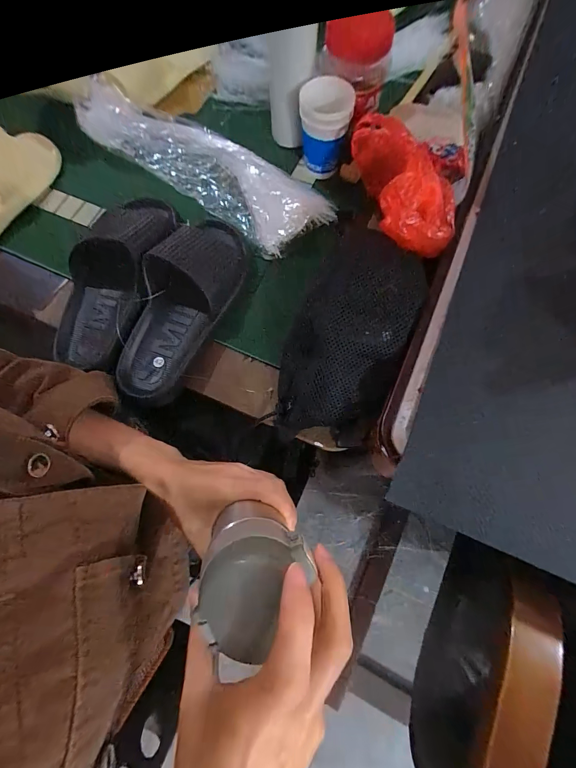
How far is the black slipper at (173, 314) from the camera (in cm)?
40.5
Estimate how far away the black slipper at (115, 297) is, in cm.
42.6
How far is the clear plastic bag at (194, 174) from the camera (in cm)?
47.7
